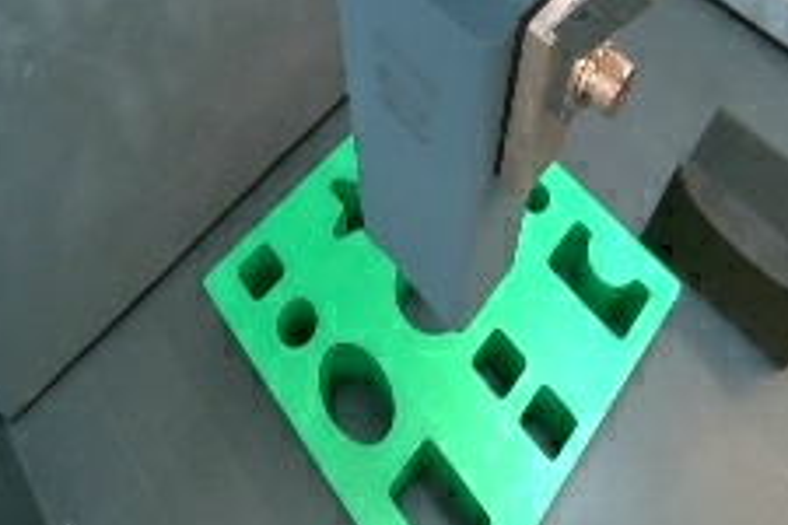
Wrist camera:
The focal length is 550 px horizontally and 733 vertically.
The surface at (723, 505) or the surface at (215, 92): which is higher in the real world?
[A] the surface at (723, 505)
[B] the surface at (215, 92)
[B]
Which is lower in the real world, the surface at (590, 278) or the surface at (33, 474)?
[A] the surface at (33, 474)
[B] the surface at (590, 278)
[A]
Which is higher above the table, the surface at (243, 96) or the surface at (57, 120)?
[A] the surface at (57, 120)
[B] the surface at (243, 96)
[A]
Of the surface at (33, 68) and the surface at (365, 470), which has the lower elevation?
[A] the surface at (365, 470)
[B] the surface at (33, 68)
[A]
